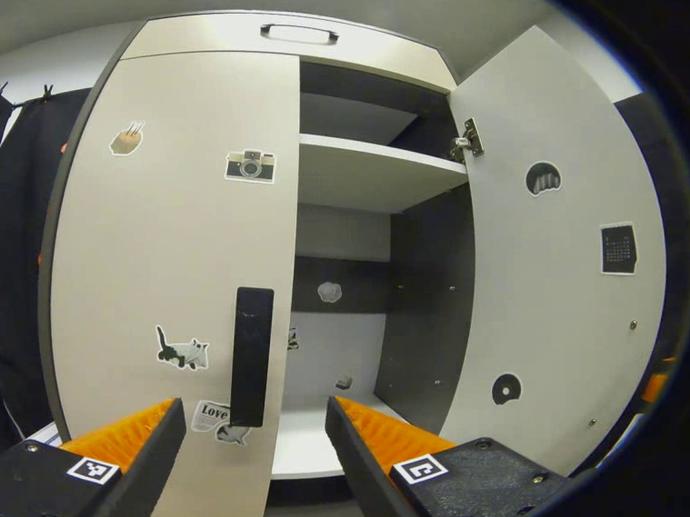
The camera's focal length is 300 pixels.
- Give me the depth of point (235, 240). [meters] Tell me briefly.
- 0.255 metres.
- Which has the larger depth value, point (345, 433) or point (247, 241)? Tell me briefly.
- Point (247, 241), by depth.
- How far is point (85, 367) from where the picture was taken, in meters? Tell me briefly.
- 0.190 metres or so.
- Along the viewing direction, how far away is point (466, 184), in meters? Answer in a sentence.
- Its depth is about 0.388 metres.
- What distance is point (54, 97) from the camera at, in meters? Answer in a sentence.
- Its depth is about 0.451 metres.
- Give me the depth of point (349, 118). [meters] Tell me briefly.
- Depth: 0.501 metres.
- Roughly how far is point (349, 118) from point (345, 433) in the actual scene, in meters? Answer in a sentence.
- My estimate is 0.551 metres.
